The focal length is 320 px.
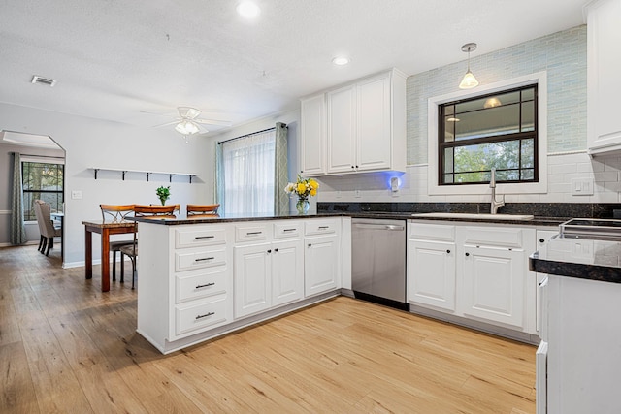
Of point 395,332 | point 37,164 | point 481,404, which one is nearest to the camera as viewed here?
point 481,404

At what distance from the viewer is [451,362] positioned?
6.77ft

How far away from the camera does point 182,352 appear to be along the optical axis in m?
2.21

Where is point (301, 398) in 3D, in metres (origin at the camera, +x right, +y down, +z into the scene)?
(-0.05, 1.01, 1.70)

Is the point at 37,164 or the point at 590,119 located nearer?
the point at 590,119

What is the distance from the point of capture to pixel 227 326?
2543mm

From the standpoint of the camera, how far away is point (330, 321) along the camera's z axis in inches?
109

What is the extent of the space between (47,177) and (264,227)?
812cm

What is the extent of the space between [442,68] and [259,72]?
1940 millimetres

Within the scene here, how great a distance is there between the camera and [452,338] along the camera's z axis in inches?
95.1

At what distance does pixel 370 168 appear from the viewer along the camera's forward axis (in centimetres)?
355

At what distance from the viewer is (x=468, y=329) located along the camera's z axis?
8.56 ft

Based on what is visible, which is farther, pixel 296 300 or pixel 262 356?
pixel 296 300

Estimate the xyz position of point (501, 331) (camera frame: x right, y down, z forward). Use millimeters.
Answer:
(1462, 953, 2469)

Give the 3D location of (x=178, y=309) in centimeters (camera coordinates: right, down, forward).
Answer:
(-90, 70, 219)

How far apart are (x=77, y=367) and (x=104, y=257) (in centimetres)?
196

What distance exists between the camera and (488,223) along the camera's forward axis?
8.05 ft

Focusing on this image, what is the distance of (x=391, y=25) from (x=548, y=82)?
1429mm

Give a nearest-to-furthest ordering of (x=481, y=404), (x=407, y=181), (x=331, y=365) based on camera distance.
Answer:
(x=481, y=404) → (x=331, y=365) → (x=407, y=181)

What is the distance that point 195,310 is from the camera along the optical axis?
228cm

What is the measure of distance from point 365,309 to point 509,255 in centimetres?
133

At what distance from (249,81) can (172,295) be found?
8.63 ft
